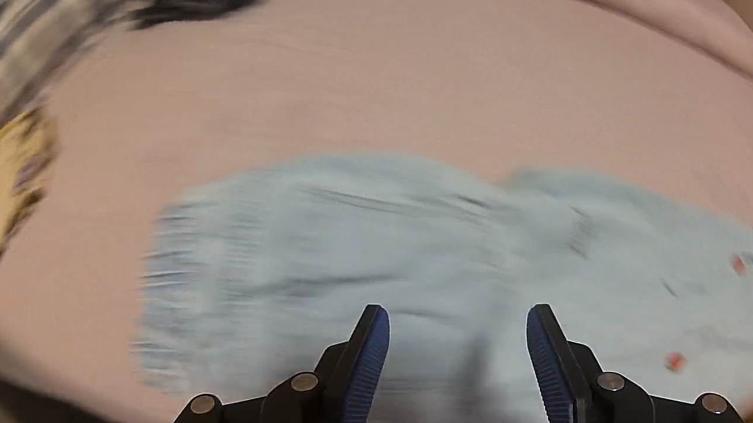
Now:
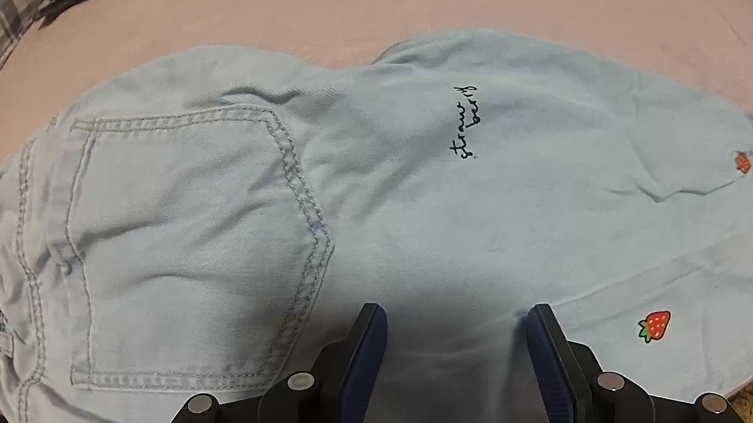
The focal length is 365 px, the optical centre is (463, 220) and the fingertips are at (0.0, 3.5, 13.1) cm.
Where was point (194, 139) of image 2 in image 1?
[419, 223]
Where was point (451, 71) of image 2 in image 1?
[567, 198]
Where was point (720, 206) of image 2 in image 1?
[719, 295]
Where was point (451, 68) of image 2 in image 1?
[567, 196]
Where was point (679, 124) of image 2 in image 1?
[697, 240]
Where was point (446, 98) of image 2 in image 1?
[566, 217]
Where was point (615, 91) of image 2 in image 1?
[659, 215]
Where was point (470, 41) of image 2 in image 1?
[579, 178]
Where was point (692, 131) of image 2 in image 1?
[705, 245]
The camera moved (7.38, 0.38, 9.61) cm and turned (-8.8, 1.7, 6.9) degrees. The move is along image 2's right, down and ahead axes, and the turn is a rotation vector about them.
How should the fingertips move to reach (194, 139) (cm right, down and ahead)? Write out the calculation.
Match in image 1: (419, 223)
Lens distortion: too large to triangulate
Depth ≈ 11.5 cm
Right of the camera ≈ -10.9 cm
Down from the camera ≈ -3.3 cm
From the fingertips = (right, down, depth) - fingertips = (-10.9, -3.3, 11.5) - (0.0, 3.5, 13.1) = (-10.9, -6.8, -1.6) cm
Between the fingers? no
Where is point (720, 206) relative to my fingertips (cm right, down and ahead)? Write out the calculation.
Match in image 1: (719, 295)
Lens distortion: too large to triangulate
Depth ≈ 16.9 cm
Right of the camera ≈ 14.6 cm
Down from the camera ≈ -0.8 cm
From the fingertips = (right, down, depth) - fingertips = (14.6, -0.8, 16.9) - (0.0, 3.5, 13.1) = (14.6, -4.3, 3.8) cm
Between the fingers? no
